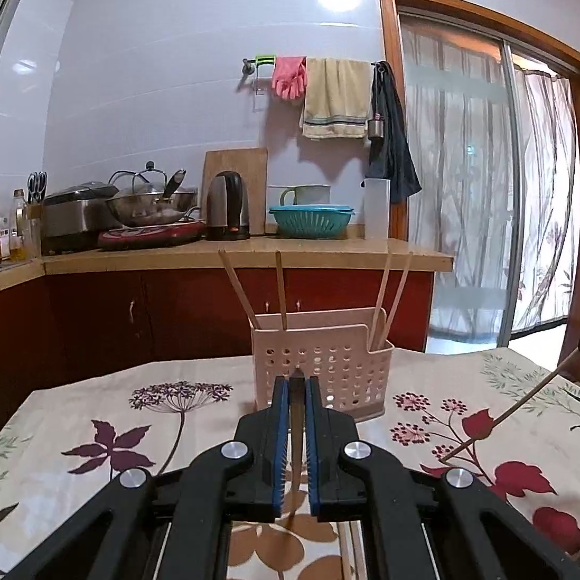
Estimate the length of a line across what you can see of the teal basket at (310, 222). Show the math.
Real span ≈ 23.5 cm
Opposite edges: (276, 222), (348, 222)
Apparent span = 348 - 276 = 72 px
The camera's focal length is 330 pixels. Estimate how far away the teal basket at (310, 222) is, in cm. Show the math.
Distance = focal length × real span / apparent span = 330 × 23.5 / 72 = 107.7 cm
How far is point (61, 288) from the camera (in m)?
0.76
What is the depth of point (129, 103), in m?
1.10
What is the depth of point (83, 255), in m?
0.79
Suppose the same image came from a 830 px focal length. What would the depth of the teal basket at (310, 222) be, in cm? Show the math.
Distance = focal length × real span / apparent span = 830 × 23.5 / 72 = 270.9 cm
